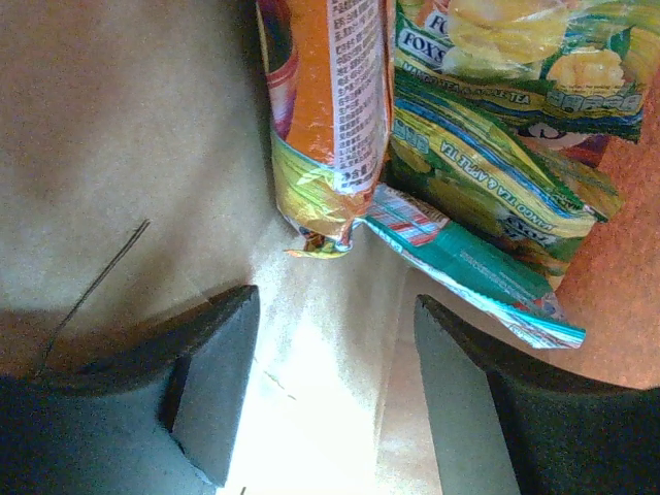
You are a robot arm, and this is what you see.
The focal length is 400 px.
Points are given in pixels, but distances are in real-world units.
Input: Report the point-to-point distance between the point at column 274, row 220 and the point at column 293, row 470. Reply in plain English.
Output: 119 millimetres or so.
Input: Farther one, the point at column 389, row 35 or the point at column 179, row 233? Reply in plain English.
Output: It's the point at column 389, row 35.
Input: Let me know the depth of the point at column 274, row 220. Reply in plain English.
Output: Maybe 154 millimetres.
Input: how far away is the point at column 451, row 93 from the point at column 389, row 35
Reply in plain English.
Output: They're about 75 millimetres apart.
